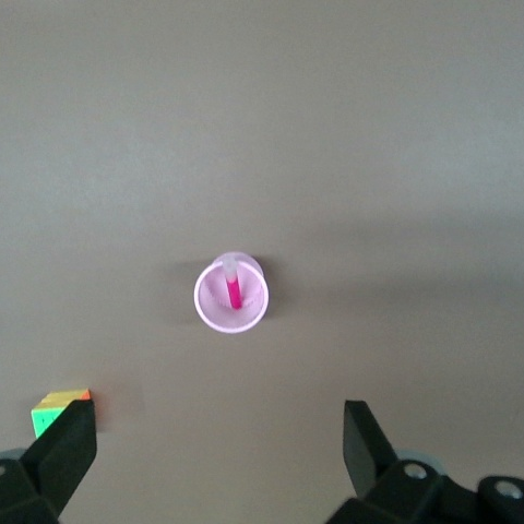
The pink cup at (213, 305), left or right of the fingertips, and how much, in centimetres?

Left by 3.5 cm.

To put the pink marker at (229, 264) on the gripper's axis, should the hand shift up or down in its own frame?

Up.

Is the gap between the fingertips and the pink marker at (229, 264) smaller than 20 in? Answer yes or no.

Yes.

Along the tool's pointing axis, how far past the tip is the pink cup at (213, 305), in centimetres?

40.6 cm.

